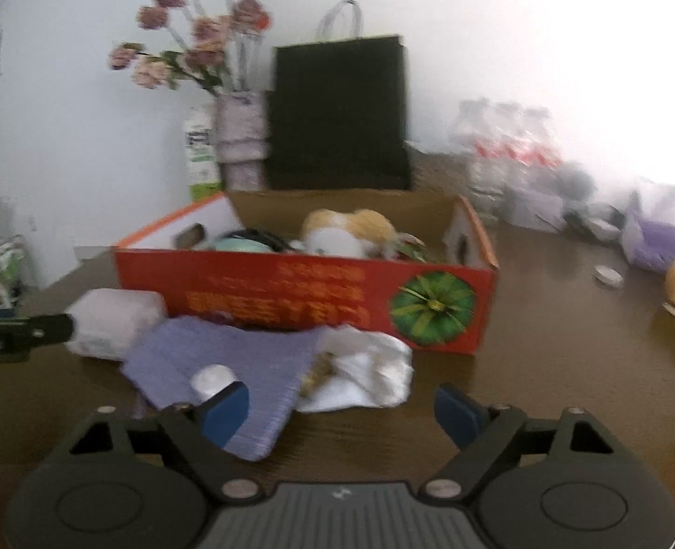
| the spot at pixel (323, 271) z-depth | 23.5 cm |
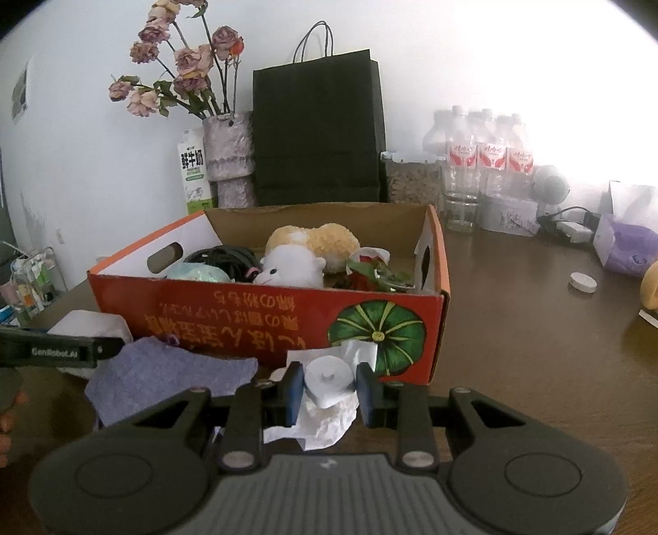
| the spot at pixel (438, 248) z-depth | 21.8 cm |
